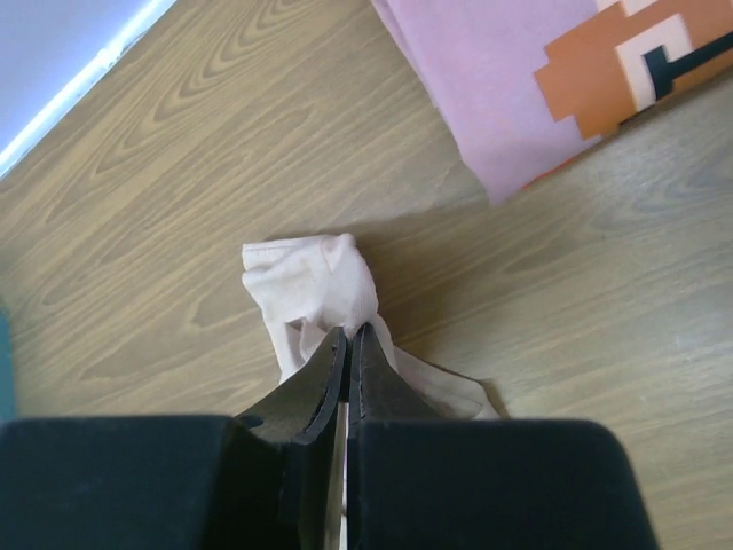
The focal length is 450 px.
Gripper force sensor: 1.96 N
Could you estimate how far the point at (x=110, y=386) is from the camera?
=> The camera is 467 millimetres from the point at (x=110, y=386).
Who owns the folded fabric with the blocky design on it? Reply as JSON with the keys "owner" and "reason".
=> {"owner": null, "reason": "I can't tell who owns it from a photo."}
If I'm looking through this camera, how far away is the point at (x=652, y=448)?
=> The depth is 273 millimetres.
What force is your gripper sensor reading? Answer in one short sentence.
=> My gripper force sensor reads 1.96 N.
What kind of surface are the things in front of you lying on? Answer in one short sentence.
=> They are on a brown surface with a wood-grain look.
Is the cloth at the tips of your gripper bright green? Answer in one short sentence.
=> No, the cloth at my gripper tips is a pale pinkish white.
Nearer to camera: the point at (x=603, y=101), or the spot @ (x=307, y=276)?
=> The point at (x=603, y=101) is closer.
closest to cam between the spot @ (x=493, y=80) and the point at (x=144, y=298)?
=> I'd say the spot @ (x=493, y=80).
